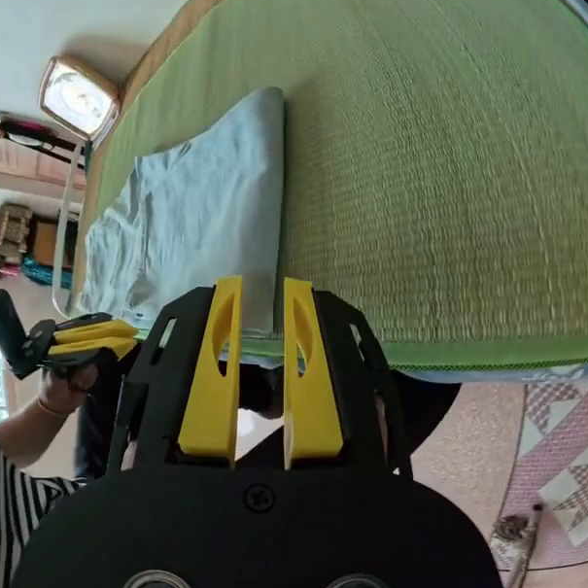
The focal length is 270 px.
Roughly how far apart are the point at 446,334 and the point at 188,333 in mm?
164

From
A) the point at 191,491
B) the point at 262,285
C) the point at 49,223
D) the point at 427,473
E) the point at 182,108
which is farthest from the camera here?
the point at 49,223

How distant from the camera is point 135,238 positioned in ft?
1.651

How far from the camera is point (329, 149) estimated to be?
23.9 centimetres

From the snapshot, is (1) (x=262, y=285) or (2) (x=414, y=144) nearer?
(2) (x=414, y=144)

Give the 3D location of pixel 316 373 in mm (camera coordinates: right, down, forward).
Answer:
(7, 23, 79)

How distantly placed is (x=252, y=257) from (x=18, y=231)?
8.942 ft

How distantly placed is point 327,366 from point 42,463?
4041 mm

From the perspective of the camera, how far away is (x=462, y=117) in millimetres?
168

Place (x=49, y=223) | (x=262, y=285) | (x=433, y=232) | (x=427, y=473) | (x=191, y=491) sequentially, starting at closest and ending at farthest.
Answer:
(x=191, y=491) → (x=433, y=232) → (x=262, y=285) → (x=427, y=473) → (x=49, y=223)

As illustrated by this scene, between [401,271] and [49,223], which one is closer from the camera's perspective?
[401,271]

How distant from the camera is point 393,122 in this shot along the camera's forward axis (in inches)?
7.94

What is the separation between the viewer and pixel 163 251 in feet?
1.358

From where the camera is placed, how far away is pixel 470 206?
167 mm

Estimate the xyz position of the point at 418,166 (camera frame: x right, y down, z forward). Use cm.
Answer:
(9.8, -9.7, 18.9)

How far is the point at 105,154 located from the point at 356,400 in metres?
1.242

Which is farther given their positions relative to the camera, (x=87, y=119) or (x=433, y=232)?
(x=87, y=119)

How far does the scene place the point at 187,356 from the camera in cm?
7.8

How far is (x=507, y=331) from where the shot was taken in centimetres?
14.8

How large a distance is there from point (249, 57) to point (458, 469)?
1130 millimetres

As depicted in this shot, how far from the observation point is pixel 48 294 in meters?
2.332

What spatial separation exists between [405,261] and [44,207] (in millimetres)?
2930

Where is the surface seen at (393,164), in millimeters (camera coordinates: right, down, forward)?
(82, -103, 202)
